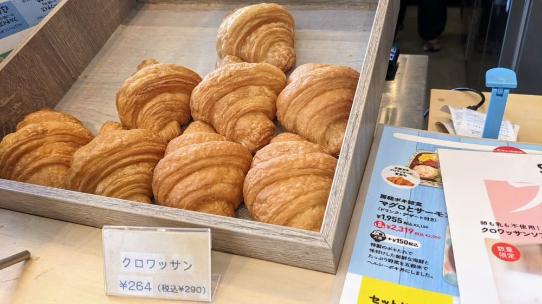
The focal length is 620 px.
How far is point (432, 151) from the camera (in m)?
0.614
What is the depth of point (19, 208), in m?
0.623
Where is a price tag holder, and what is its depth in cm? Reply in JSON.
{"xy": [158, 262], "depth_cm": 51.8}
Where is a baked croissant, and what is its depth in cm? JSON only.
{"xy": [117, 164], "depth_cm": 63.8}
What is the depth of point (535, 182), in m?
0.564
